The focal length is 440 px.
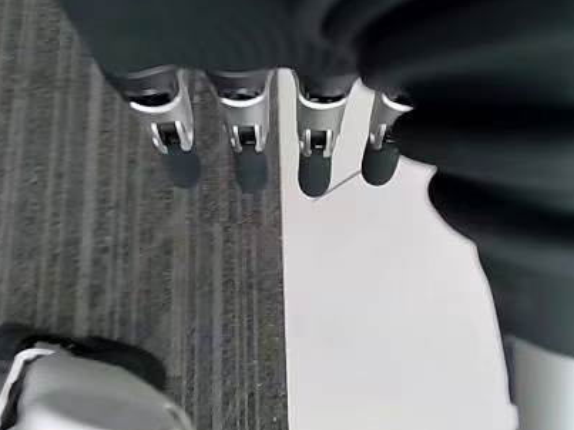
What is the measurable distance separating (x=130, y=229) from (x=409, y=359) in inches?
14.43

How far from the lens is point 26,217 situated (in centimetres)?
52.4

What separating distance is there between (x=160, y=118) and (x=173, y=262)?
0.462 metres

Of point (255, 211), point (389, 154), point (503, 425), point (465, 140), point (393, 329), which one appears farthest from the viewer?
point (255, 211)

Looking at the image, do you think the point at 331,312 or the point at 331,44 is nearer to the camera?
the point at 331,44

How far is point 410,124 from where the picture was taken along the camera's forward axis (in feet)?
0.253

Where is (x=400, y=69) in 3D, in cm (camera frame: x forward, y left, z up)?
(6.6, -1.7, 2.1)

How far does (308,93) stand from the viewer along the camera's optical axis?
5.72 inches

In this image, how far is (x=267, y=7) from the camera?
0.075 m

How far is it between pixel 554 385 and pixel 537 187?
4.3 cm

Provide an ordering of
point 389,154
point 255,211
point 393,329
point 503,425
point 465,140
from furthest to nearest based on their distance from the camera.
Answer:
point 255,211, point 393,329, point 503,425, point 389,154, point 465,140

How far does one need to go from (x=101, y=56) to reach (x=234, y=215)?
1.722 ft

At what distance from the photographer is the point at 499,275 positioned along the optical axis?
0.261 ft

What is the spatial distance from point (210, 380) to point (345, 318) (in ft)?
0.617

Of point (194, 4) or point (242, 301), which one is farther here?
point (242, 301)

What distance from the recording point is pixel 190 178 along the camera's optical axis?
7.09 inches

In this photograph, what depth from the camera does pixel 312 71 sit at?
91 mm

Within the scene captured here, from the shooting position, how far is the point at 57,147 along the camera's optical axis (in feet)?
1.831

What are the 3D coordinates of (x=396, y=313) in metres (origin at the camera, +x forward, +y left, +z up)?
(0.495, -0.126, -0.114)

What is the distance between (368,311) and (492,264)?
472mm

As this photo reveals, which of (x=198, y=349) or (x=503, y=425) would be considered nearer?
(x=503, y=425)

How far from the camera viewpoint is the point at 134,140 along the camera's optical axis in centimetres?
59.5

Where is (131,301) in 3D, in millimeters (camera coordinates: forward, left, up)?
(545, 186, -105)
